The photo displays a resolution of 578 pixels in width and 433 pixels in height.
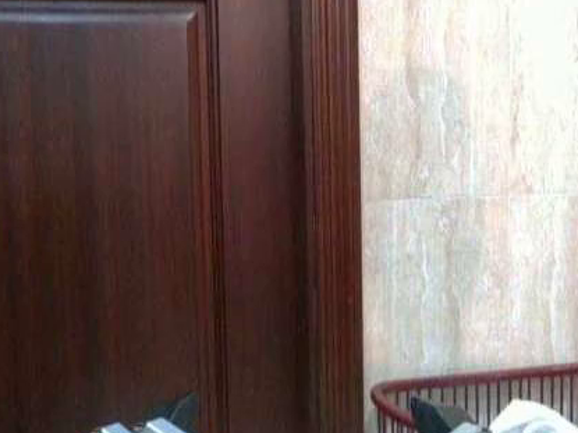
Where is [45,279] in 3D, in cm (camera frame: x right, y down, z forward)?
(-36.6, 7.1, 67.0)

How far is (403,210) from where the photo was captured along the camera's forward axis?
0.66m

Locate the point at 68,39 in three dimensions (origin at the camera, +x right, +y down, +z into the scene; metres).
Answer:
(-0.325, -0.195, 0.677)

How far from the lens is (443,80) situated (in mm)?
671

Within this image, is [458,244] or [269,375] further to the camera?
[269,375]

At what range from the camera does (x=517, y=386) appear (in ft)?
2.21

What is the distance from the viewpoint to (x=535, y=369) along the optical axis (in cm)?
68.0

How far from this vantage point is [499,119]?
2.245 ft

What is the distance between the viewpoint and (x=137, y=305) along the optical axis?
2.271 feet

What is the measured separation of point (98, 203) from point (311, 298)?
1.107 feet

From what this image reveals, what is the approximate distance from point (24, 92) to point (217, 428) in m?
0.48

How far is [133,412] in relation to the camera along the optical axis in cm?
69.4

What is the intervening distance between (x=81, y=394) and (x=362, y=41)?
1.886 ft

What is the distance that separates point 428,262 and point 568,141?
263mm

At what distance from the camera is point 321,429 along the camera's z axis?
0.63 m

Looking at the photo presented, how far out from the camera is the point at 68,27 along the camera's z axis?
26.68 inches

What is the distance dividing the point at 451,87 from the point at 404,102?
0.07 m

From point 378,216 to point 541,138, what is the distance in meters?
0.27

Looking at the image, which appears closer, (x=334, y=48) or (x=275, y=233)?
(x=334, y=48)

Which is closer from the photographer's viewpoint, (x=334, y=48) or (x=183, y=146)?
(x=334, y=48)

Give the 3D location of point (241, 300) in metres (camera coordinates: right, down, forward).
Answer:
(-0.077, 0.100, 0.718)
